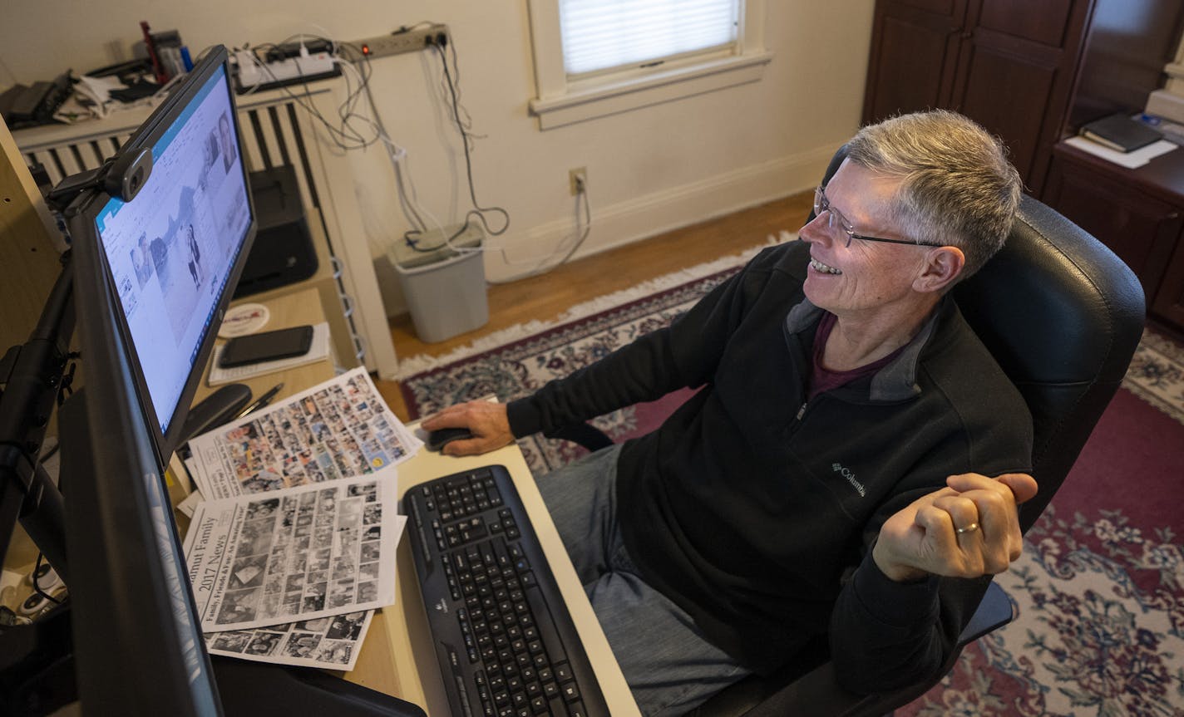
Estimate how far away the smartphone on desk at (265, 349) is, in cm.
135.8
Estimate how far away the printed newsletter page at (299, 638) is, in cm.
85.0
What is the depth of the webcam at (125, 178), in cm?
76.5
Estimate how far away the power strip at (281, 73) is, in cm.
202.9
